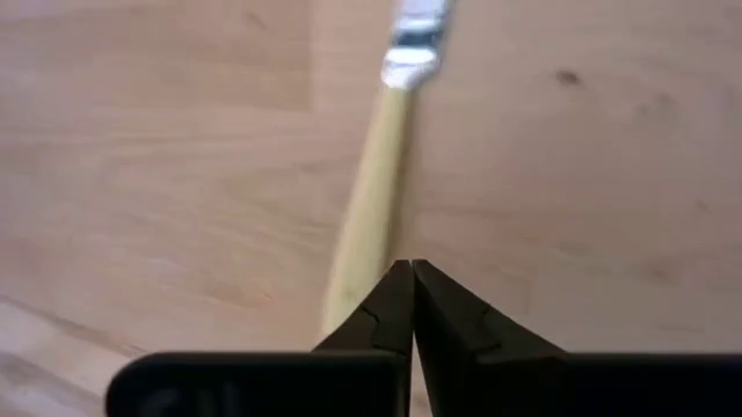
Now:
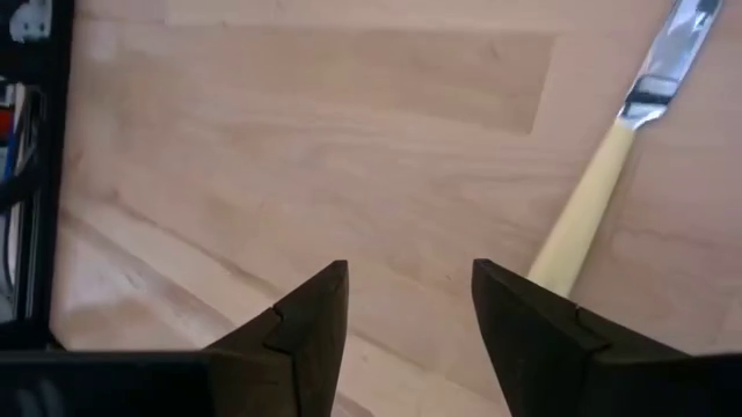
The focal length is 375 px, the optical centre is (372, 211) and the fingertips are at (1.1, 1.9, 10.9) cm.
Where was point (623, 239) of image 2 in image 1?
[423, 218]
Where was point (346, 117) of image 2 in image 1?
[125, 122]
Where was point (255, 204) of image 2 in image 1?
[60, 240]
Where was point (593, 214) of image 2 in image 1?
[379, 201]
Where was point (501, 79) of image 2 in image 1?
[268, 50]
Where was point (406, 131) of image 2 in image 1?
[187, 129]
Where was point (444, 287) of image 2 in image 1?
[267, 307]
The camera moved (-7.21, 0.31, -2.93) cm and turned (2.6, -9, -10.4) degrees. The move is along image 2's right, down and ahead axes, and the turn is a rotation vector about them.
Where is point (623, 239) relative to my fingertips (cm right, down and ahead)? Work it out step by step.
In image 1: (423, 218)
Lens distortion: small
Without the rotation = (423, 218) rotated by (-2.6, 9, 10.4) degrees = (481, 250)
Shift in x = 481 - 623 = -142 px
Pixels from centre = 481 - 372 = 109 px
Depth = (focal length * move right - pixels from centre * move ahead) / shift = (375 * (-7.21) - 109 * (-2.93)) / (-142) = (-2703.75 - (-319.37)) / (-142) = -2384.38 / (-142) = 16.8 cm
Right of the camera ≈ 11.4 cm
Down from the camera ≈ 1.3 cm
From the fingertips = (right, down, depth) - fingertips = (11.4, 1.3, 16.8) - (1.1, 1.9, 10.9) = (10.3, -0.6, 5.9) cm
Would closing now pinch that exact spot? no
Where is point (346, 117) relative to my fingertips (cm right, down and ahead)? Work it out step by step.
In image 1: (125, 122)
Lens distortion: small
Without the rotation = (125, 122) rotated by (-2.6, 9, 10.4) degrees = (220, 112)
Shift in x = 220 - 346 = -126 px
Pixels from centre = 220 - 372 = -152 px
Depth = (focal length * move right - pixels from centre * move ahead) / shift = (375 * (-7.21) - (-152) * (-2.93)) / (-126) = (-2703.75 - 445.36) / (-126) = -3149.11 / (-126) = 25.0 cm
Right of the camera = (x - centre x) * depth / focal length = (346 - 372) * 25.0 / 375 = -1.7 cm
Down from the camera = (y - centre y) * depth / focal length = (117 - 211) * 25.0 / 375 = -6.3 cm
From the fingertips = (right, down, depth) - fingertips = (-1.7, -6.3, 25.0) - (1.1, 1.9, 10.9) = (-2.8, -8.2, 14.1) cm
Would closing now pinch that exact spot? no
